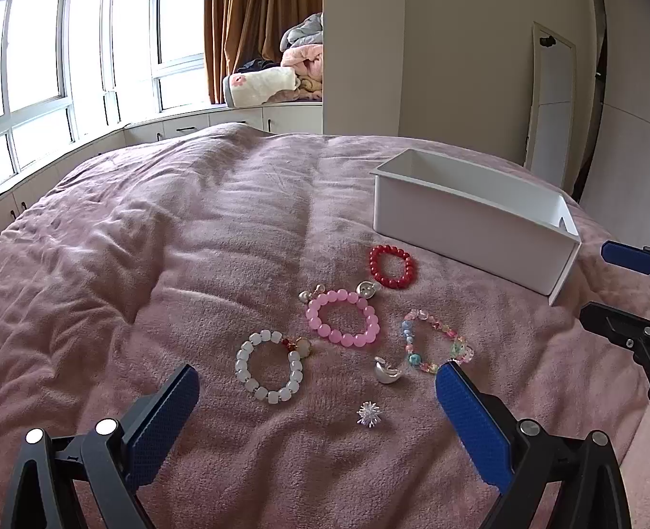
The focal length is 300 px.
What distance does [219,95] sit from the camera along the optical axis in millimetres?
1907

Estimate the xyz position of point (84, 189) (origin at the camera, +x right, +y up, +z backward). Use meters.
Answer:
(-0.684, 0.229, -0.615)

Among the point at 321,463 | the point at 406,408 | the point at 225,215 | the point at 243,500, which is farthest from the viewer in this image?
the point at 225,215

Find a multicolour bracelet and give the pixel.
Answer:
(435, 340)

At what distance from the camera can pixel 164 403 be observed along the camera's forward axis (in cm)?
7.5

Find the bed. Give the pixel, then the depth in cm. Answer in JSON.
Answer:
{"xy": [145, 265], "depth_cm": 32.1}

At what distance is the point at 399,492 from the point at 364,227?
1.146ft

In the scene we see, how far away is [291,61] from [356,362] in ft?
5.93

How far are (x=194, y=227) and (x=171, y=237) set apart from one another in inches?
1.40

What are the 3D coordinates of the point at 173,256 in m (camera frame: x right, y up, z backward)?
(-0.193, 0.012, -0.342)

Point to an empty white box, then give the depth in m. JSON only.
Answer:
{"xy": [470, 231], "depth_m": 0.344}

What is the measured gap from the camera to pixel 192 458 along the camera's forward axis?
0.16 m

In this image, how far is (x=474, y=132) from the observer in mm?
1365

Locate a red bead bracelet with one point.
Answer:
(392, 267)

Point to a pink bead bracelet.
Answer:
(343, 318)

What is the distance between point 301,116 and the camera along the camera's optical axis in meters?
1.60

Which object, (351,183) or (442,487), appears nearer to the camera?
(442,487)

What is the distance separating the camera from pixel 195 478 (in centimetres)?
14.8

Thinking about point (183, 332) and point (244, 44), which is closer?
point (183, 332)

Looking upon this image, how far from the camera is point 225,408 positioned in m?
0.20

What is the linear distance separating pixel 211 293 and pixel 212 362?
3.31 inches

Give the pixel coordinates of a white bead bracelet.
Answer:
(269, 366)

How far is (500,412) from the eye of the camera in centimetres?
7.0
